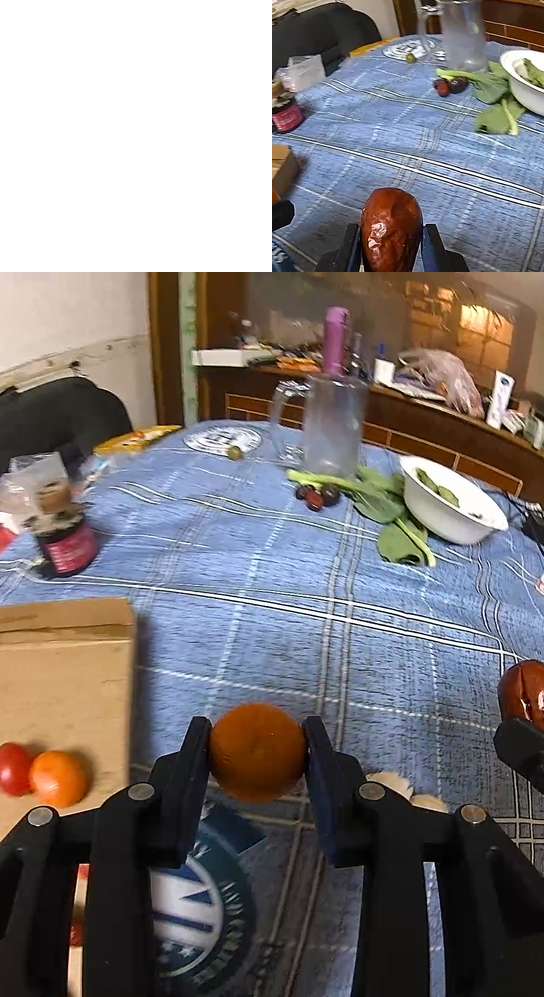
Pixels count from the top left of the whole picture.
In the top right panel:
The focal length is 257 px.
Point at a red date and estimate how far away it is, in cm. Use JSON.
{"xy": [392, 239], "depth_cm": 10.3}
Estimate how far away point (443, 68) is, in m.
0.465
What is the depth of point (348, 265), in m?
0.084
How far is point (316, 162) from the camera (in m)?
0.336
